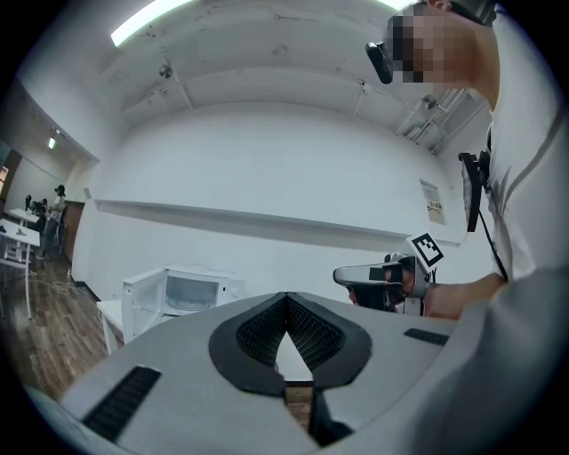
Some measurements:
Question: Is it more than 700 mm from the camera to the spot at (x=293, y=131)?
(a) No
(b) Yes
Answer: b

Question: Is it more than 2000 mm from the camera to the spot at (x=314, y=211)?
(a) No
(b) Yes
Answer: a

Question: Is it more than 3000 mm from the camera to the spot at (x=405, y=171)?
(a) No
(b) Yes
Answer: a

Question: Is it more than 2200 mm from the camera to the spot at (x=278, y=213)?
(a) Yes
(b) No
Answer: b

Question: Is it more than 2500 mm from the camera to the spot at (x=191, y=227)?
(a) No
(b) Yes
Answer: a

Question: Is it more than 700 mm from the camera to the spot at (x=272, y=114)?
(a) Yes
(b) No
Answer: a

